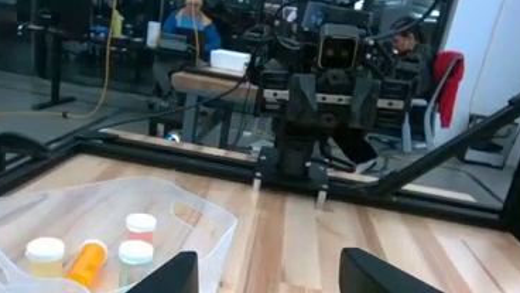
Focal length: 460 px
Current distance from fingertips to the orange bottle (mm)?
The distance separating the orange bottle from the fingertips is 343 millimetres.

